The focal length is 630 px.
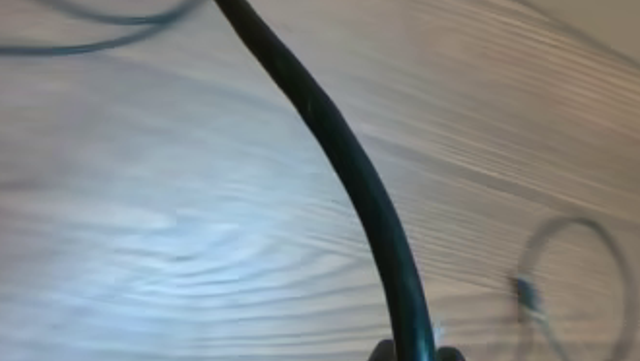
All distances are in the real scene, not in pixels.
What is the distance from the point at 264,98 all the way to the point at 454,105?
0.159 metres

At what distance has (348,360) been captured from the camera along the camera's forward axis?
44.8 cm

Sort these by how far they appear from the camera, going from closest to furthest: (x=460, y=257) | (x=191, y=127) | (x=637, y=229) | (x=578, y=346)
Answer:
(x=191, y=127)
(x=460, y=257)
(x=578, y=346)
(x=637, y=229)

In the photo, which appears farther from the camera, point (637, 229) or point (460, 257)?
point (637, 229)

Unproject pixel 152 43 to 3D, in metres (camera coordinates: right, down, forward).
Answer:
(-0.102, -0.086, 0.411)

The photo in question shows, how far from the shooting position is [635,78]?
59.8 cm

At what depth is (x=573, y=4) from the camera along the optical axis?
526mm

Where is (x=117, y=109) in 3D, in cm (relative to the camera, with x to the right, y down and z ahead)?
(-11.9, -4.3, 40.1)

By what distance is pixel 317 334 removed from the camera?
44.1 cm

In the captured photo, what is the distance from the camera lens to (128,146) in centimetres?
40.2

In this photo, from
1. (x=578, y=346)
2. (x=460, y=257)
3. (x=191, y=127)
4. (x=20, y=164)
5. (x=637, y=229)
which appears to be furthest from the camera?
(x=637, y=229)

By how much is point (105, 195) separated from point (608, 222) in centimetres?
43.2

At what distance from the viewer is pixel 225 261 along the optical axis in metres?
0.420

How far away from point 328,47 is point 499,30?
6.58 inches

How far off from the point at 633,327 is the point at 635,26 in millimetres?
285

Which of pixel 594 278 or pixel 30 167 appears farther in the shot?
pixel 594 278

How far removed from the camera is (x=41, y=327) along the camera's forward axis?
378mm

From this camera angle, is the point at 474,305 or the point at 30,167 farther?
the point at 474,305

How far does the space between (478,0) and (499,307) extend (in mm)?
259

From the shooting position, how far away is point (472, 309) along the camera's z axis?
19.48 inches

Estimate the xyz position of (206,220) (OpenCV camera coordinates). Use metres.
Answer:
(-0.069, 0.025, 0.417)

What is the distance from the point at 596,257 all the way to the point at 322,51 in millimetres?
317

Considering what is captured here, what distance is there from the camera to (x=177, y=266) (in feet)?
1.339
